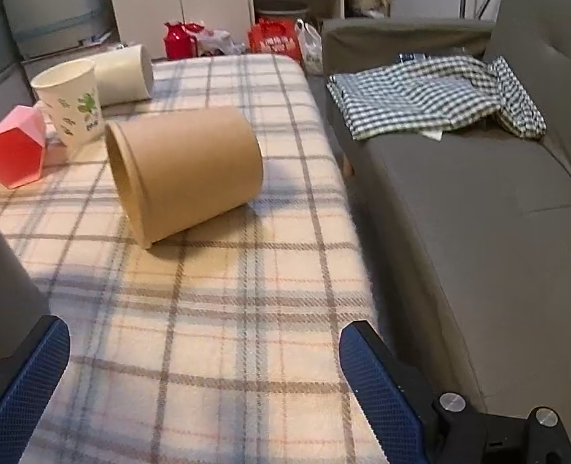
From the camera's viewpoint, the closer of point (78, 181) and point (162, 380) is point (162, 380).
From the camera's viewpoint, the closer of point (523, 300) and the sofa at (512, 199) is point (523, 300).
From the camera's viewpoint, the closer of point (435, 366) and point (467, 53) is point (435, 366).
From the camera's viewpoint, the closer of point (386, 66) and point (174, 96) is point (174, 96).
As the crow flies, the sofa at (512, 199) to point (435, 366) is 34.2 centimetres.
